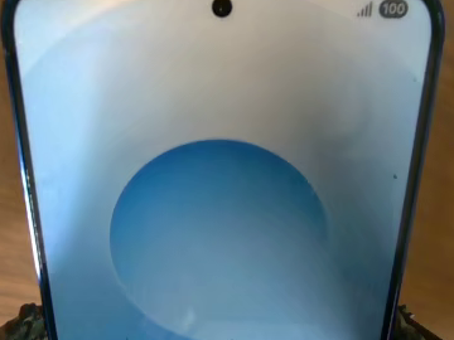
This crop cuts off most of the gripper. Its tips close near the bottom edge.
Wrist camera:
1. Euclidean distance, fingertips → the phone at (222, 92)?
Roughly 56 mm.
